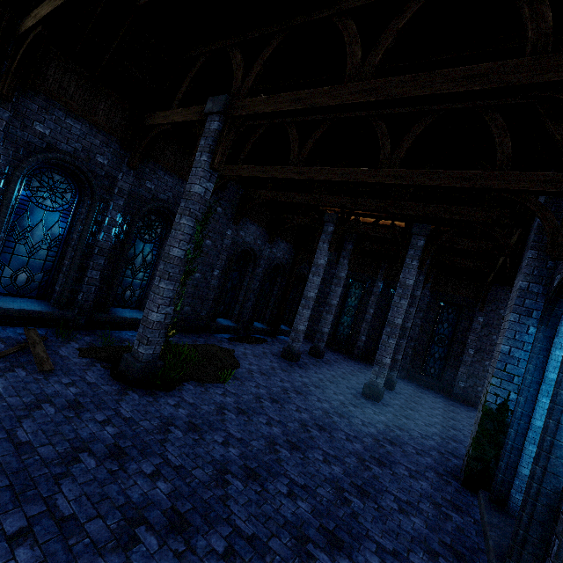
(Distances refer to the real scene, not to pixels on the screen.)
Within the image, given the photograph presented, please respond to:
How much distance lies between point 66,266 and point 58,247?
0.65 m

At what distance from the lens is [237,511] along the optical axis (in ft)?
12.7

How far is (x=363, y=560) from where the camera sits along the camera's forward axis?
3.71 meters

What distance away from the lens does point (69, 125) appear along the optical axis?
294 inches

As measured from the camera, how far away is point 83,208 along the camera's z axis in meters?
8.18

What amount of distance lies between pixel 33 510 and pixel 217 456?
2.46 m

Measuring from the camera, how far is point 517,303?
6555 mm

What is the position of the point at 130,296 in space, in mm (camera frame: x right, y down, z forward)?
(-5552, 567, 10359)

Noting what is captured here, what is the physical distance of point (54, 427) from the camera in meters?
4.36

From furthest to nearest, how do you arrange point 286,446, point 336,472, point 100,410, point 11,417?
1. point 286,446
2. point 336,472
3. point 100,410
4. point 11,417

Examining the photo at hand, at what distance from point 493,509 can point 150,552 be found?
5327 millimetres

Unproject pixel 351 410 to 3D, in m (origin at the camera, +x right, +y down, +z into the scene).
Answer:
(2.28, 4.21, 9.19)

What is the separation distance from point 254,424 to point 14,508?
4.11m

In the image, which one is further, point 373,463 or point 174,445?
point 373,463

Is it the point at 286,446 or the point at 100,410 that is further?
the point at 286,446

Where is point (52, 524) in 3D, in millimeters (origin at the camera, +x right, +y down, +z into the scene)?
(-2414, 2562, 2965)

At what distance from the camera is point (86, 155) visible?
26.0 ft

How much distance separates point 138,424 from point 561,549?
5.66 m

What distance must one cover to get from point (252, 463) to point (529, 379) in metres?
5.10

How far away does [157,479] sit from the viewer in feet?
13.0

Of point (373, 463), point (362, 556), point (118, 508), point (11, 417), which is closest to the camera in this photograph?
point (118, 508)

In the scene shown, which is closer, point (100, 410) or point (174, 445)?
point (174, 445)

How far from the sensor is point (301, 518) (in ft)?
13.4
